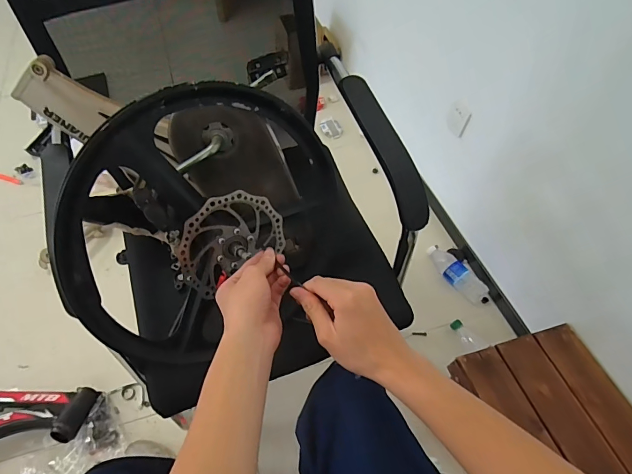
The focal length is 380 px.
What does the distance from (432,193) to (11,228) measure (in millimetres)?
1625

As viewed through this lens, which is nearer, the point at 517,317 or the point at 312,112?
the point at 312,112

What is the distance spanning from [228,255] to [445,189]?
977 mm

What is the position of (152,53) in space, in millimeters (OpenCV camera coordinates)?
(-895, -1003, 1977)

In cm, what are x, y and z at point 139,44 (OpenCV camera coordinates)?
(-94.8, -102.8, 192.7)

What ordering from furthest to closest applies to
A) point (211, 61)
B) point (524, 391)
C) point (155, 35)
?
point (211, 61) → point (155, 35) → point (524, 391)

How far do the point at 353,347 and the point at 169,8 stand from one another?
2.21 meters

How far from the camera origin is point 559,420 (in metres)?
0.84

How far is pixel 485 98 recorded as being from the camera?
102.3 centimetres

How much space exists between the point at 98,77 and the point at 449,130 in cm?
165.0

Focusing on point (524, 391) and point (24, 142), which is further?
point (24, 142)

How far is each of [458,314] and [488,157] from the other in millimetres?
458

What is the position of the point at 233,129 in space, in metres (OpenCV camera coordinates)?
(-0.120, -0.154, 0.527)

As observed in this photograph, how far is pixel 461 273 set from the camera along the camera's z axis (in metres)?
1.19

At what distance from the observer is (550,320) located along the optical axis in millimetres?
1018

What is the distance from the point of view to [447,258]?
1.23 meters

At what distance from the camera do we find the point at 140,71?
1978 mm

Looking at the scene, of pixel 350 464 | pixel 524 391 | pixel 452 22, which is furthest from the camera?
pixel 452 22

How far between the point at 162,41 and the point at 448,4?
1577 millimetres

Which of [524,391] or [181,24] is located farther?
[181,24]

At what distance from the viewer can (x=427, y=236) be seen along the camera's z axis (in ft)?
4.34

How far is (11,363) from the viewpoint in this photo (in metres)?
1.00

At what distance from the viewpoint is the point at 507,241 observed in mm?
1085
